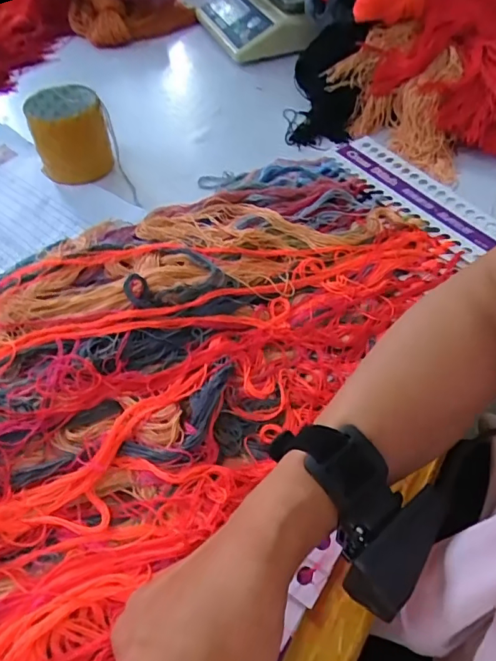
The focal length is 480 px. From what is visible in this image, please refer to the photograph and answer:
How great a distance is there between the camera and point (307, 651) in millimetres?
285

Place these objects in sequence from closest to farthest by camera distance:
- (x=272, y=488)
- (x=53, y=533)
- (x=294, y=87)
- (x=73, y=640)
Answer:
1. (x=272, y=488)
2. (x=73, y=640)
3. (x=53, y=533)
4. (x=294, y=87)

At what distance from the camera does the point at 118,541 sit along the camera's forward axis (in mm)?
315

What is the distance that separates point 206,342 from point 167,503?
132 mm

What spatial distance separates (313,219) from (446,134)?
0.223 meters

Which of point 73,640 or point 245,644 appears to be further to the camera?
point 73,640

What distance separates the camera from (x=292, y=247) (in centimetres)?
47.4

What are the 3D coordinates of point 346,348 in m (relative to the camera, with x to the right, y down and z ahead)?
(0.084, 0.016, 0.412)

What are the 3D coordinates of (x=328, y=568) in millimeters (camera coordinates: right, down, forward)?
(52, 153, 311)

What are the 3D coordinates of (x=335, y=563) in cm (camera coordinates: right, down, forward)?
(5.7, 15.0, 31.2)

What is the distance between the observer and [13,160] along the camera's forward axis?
631 millimetres

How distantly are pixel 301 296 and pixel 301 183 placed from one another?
0.593ft

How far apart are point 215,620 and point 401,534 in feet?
0.350

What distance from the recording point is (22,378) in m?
0.373

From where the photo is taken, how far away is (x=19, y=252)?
513 millimetres

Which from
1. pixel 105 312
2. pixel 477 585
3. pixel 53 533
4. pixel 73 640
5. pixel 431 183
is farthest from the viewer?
pixel 431 183

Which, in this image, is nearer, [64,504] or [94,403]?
[64,504]

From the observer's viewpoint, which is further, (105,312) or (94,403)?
(105,312)

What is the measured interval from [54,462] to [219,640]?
0.585 feet

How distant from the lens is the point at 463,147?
586mm

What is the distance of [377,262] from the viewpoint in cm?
46.2

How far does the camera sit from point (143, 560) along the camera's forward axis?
30.6 centimetres

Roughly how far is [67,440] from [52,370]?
57 mm
